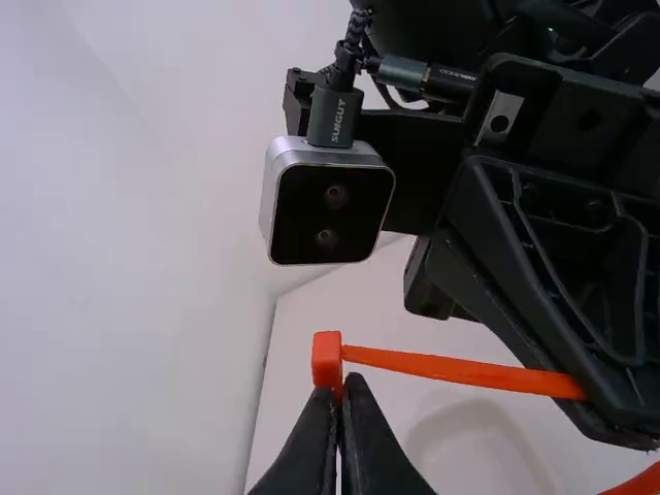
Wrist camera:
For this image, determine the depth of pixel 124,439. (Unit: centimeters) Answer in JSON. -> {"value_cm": 47.6}
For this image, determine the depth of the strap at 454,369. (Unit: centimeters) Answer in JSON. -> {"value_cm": 8.3}
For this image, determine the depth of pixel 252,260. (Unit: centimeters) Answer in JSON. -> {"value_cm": 101.9}
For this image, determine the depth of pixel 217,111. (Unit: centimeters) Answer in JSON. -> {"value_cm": 86.3}
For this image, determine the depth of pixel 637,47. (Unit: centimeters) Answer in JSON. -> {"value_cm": 19.2}
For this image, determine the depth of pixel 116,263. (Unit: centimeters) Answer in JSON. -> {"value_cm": 61.1}
